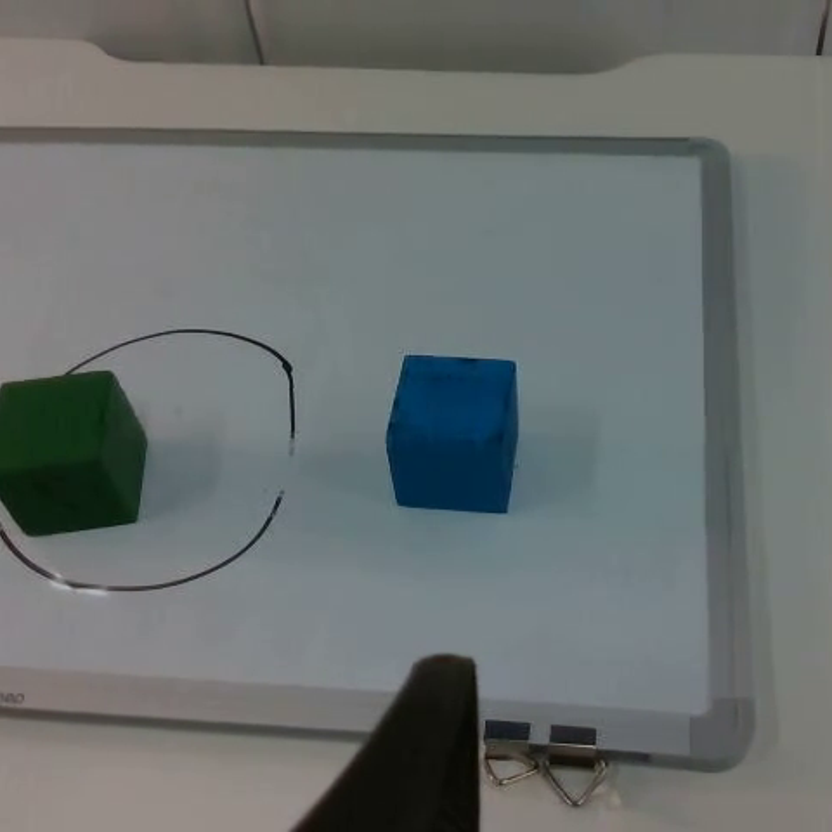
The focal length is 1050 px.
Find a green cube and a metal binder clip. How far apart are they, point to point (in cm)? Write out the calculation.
Green cube: pixel (63, 463), depth ≈ 43.8 cm
Metal binder clip: pixel (507, 737), depth ≈ 39.7 cm
Difference in the image plane ≈ 21.0 cm
Depth difference = 43.8 - 39.7 = 4.1 cm
Distance = √(difference in the image plane² + depth difference²) = √(21.0² + 4.1²) = 21.4 cm
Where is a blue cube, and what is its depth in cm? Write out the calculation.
Position in the image: (451, 434)
Opposite edges: (448, 508), (456, 358)
Apparent size = √((456 - 448)² + (508 - 358)²) = 150 px
Physical size ≈ 6.7 cm
Depth = focal length · physical size / apparent size = 1050 · 6.7 / 150 = 46.9 cm
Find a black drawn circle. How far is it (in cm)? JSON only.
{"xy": [25, 559], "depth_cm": 46.6}
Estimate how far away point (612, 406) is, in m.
0.51
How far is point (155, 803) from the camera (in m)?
0.40
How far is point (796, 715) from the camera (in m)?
0.41
